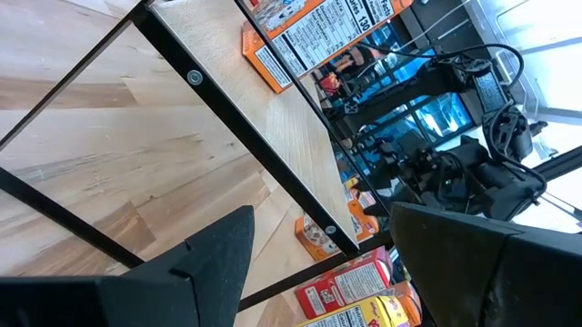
The gripper needs to line up with the box located at (358, 280); what side-to-side move does that take? Use cm.
right: 7.1cm
how far do the fingers have to go forward to get to the box located at (358, 280)
Use cm.
about 20.2cm
